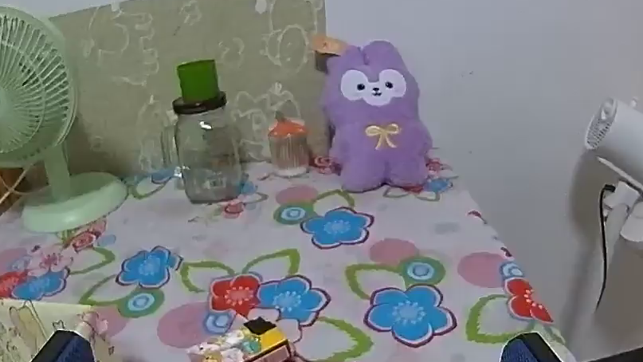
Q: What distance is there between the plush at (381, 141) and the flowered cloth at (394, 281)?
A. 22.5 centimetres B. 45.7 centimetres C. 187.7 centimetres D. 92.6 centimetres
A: A
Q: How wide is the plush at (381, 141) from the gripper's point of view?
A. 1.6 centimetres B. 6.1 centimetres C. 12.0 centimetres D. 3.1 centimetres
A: C
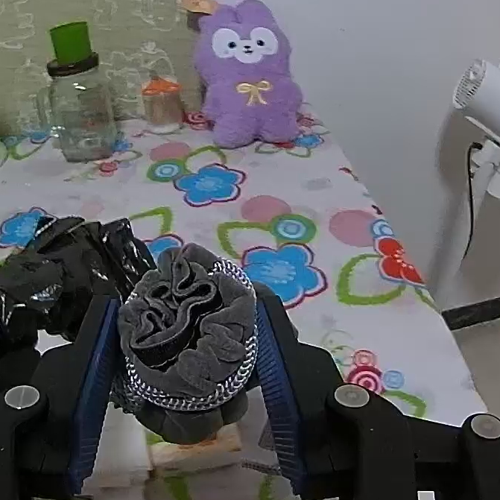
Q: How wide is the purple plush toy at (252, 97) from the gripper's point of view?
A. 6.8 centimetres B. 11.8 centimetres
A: B
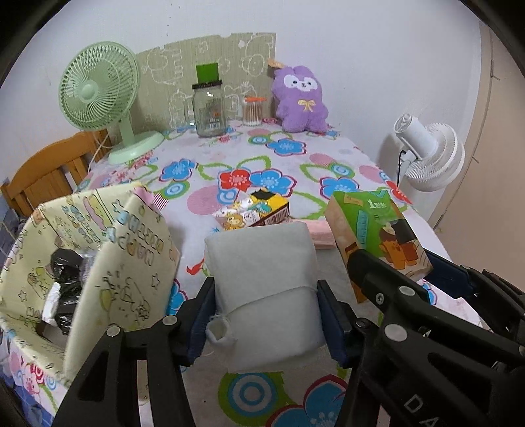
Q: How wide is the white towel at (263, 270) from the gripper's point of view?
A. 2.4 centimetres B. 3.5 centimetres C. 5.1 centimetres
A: C
